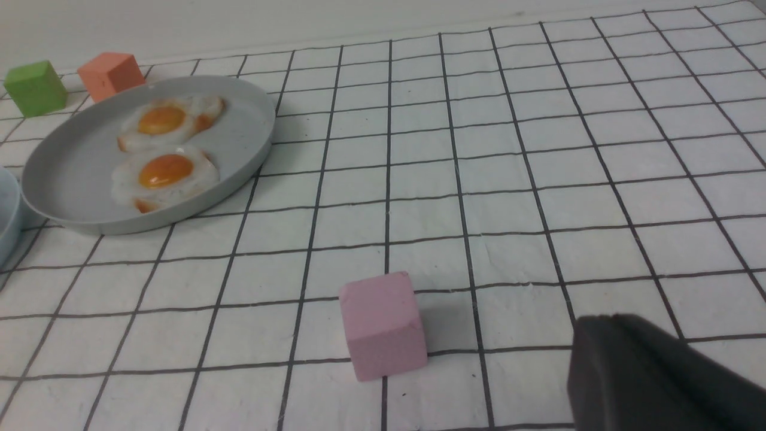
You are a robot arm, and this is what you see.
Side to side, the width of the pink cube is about 3.4 cm.
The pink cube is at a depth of 24.1 cm.
